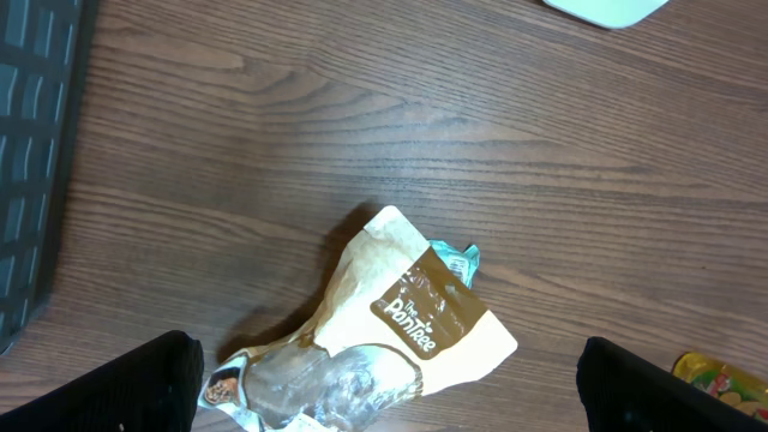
How far laterally do the gripper fingers have to travel to be aligned with the teal packet at (462, 262)? Answer in centimetres. No need to be exact. Leave out the unit. Count right as positive. 7
How far forward of the tool tip is the teal packet at (462, 262), along the tool axis? Answer in centimetres. No need to be exact. Leave out the unit. 21
